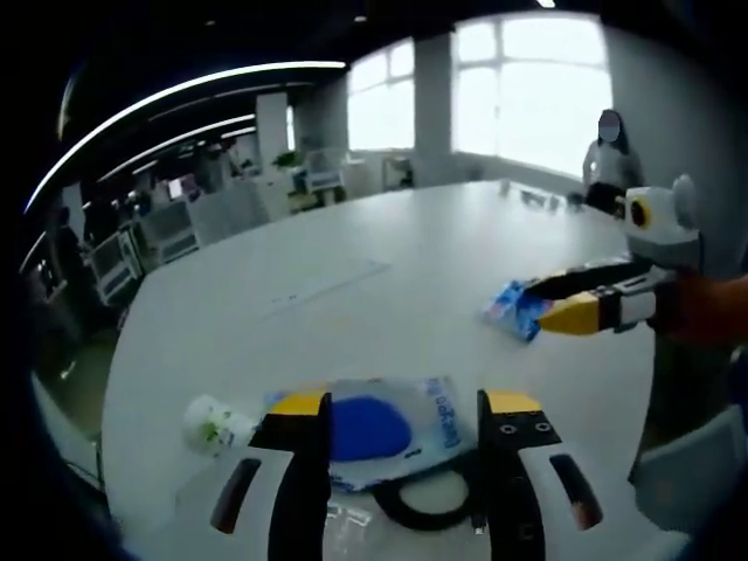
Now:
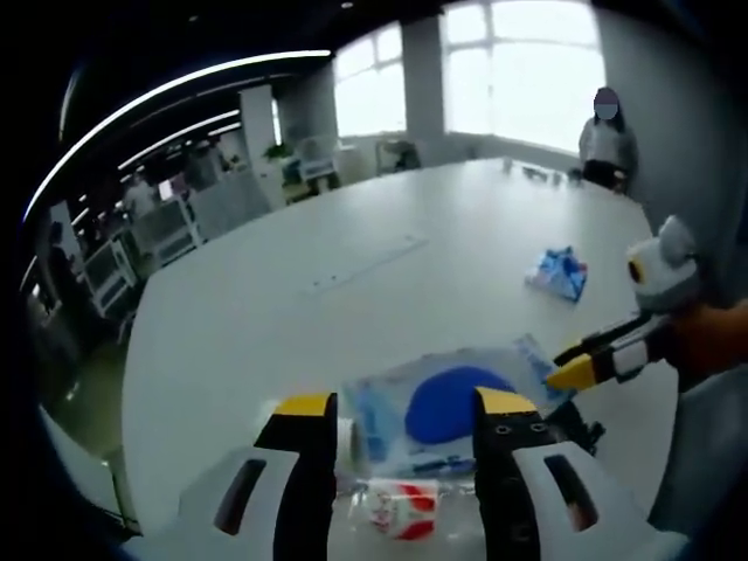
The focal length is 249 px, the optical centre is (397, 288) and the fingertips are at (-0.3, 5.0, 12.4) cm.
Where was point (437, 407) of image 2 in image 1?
[346, 429]
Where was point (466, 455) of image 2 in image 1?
[354, 479]
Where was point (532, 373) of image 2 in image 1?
[437, 415]
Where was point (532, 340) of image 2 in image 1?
[448, 381]
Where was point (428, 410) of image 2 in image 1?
[338, 431]
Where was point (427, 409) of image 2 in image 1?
[337, 429]
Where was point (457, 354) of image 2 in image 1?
[368, 384]
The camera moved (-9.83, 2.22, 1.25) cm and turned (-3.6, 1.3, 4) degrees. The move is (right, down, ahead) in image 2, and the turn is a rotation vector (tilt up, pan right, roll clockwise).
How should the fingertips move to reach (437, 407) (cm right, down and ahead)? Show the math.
In image 1: (346, 429)
Lens distortion: too large to triangulate
Estimated depth ≈ 21.9 cm
Right of the camera ≈ 3.8 cm
Down from the camera ≈ 11.5 cm
Offset = (right, down, depth) - fingertips = (3.8, 11.5, 21.9) - (-0.3, 5.0, 12.4) = (4.1, 6.5, 9.5) cm
Between the fingers? no
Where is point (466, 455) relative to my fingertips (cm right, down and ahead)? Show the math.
In image 1: (354, 479)
Lens distortion: too large to triangulate
Estimated depth ≈ 17.8 cm
Right of the camera ≈ 6.1 cm
Down from the camera ≈ 14.8 cm
Offset = (right, down, depth) - fingertips = (6.1, 14.8, 17.8) - (-0.3, 5.0, 12.4) = (6.4, 9.8, 5.4) cm
Between the fingers? no
